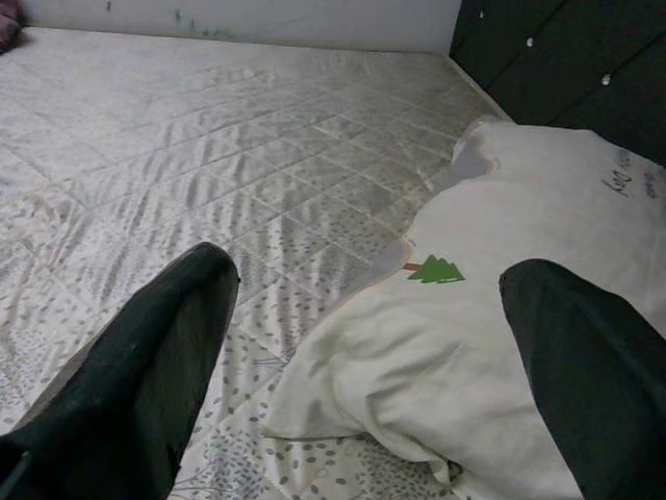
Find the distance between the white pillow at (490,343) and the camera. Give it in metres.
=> ~0.333 m
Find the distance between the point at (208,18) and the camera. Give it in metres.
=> ~1.204 m
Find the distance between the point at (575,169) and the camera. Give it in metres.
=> ~0.499 m
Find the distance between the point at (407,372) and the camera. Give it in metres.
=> ~0.344 m
